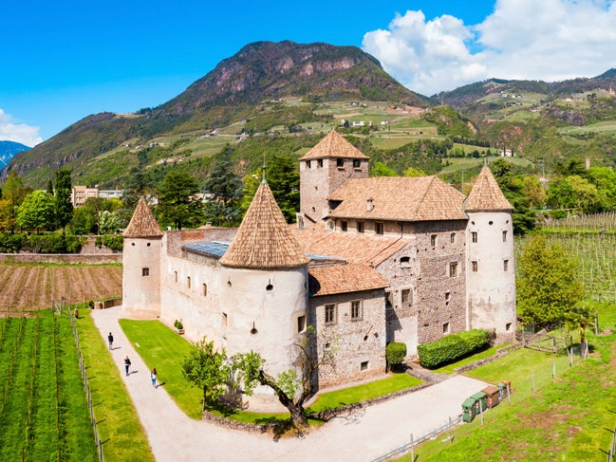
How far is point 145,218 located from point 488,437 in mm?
38718

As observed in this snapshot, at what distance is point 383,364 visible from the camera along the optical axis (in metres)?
32.9

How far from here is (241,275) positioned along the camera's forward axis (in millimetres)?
27368

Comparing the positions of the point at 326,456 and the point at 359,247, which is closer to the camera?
the point at 326,456

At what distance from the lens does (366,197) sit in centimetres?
4204

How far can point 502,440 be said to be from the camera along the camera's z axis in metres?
22.1

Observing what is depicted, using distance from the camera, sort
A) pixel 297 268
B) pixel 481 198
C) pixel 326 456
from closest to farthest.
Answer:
pixel 326 456 → pixel 297 268 → pixel 481 198

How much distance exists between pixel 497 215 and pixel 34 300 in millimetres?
54965

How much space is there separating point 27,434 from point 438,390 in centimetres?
2332

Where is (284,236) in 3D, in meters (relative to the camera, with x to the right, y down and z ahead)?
(-1.37, 0.33, 27.79)

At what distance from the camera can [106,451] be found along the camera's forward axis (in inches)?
933

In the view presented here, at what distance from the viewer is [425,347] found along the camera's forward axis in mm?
34183

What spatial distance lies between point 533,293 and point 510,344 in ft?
15.0

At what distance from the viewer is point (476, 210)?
125 feet

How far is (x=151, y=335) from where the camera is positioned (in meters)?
44.2

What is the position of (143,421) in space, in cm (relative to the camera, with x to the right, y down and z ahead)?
(-921, 1071, 2713)

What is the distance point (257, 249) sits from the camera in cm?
2723

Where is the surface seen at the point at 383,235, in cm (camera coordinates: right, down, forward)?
(610, 38, 3828)

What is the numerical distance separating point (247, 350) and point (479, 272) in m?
20.9

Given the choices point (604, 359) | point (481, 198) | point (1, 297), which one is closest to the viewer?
point (604, 359)

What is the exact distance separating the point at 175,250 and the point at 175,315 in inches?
250

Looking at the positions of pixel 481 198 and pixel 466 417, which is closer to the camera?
pixel 466 417

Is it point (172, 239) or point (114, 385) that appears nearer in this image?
point (114, 385)
